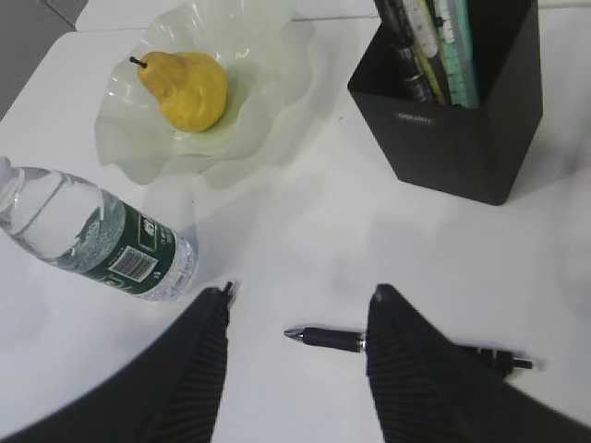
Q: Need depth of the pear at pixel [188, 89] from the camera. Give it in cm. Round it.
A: 41 cm
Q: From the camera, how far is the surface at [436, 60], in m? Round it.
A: 0.26 m
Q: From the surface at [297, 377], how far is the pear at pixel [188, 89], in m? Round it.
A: 0.26 m
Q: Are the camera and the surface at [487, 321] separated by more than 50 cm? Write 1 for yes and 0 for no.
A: 0
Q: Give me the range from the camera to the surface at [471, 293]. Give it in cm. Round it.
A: 27 cm
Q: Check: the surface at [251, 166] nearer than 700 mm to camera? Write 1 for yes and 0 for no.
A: 1
